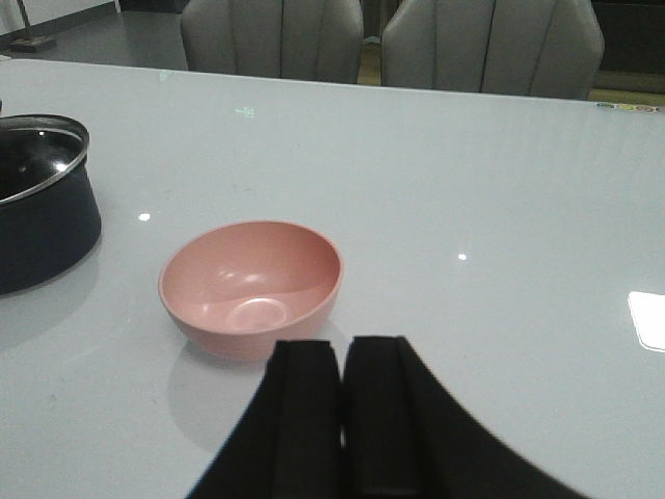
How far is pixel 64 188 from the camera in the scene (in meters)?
0.435

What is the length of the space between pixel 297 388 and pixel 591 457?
1.016ft

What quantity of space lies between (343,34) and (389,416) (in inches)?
49.39

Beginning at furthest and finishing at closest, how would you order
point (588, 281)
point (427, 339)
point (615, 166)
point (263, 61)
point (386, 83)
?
1. point (263, 61)
2. point (386, 83)
3. point (615, 166)
4. point (588, 281)
5. point (427, 339)

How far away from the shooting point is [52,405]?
356mm

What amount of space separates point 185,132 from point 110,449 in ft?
1.668

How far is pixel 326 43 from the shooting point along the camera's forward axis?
1.282 meters

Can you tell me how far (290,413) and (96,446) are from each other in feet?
0.995

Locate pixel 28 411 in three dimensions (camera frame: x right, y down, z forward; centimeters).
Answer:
(-20.6, 11.9, 35.3)

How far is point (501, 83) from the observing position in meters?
1.225

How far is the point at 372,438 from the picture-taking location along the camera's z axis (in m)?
0.079

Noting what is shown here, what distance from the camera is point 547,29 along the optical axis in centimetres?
113.3

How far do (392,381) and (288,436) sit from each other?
0.023 metres

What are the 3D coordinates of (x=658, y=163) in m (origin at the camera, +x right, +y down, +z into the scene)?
(0.420, -0.094, 0.660)

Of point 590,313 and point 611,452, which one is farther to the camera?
point 590,313

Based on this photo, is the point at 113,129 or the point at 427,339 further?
the point at 113,129

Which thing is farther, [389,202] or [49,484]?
[389,202]

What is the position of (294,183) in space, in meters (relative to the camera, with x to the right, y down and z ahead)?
(-0.042, -0.065, 0.618)

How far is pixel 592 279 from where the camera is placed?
18.52 inches

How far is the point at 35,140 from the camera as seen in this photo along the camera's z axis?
0.527 meters

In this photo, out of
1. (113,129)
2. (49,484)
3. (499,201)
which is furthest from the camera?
(113,129)

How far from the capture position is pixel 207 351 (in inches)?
15.57

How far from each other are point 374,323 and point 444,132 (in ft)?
1.359
